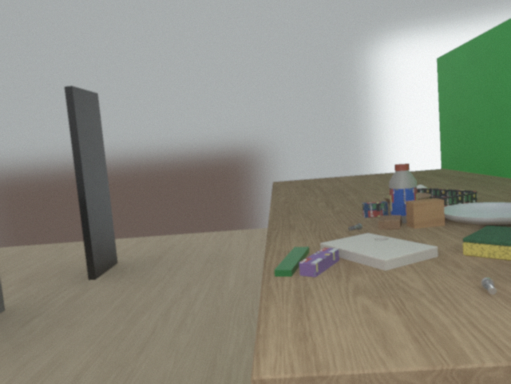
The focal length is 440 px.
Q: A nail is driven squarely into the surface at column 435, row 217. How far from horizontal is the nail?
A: 0 degrees.
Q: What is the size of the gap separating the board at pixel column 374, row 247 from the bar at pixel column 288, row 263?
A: 0.018 m.
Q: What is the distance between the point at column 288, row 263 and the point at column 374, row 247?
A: 0.135 m.
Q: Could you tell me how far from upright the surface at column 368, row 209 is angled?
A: 1 degree.
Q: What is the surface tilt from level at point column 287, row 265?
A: 0 degrees.
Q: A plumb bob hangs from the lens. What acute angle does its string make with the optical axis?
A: 84 degrees.
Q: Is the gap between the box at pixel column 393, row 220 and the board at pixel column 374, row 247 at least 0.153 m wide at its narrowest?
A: No.
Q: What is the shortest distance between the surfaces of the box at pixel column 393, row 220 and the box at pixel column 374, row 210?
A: 0.084 m.
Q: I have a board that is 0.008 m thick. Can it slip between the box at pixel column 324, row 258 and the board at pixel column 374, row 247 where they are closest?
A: Yes.
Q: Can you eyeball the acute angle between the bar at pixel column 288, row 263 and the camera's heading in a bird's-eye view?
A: 18 degrees.
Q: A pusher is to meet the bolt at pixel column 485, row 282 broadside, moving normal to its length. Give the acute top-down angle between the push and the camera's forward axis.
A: 73 degrees.
